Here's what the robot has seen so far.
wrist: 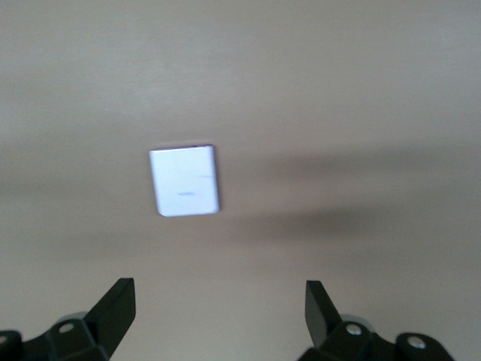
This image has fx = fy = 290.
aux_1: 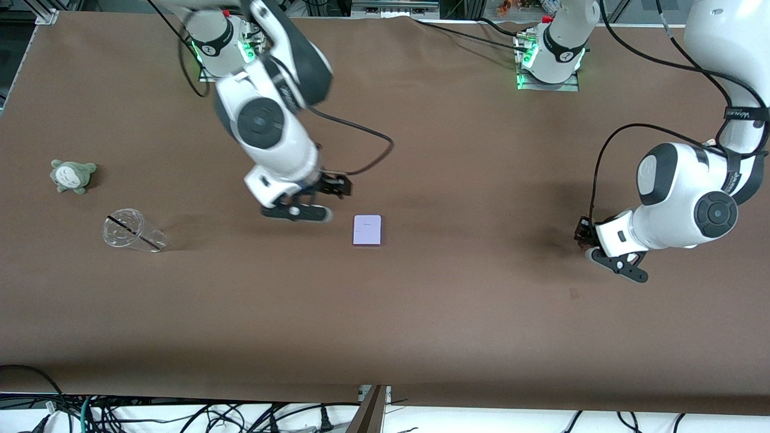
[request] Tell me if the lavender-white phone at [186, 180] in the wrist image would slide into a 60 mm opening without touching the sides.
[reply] No.
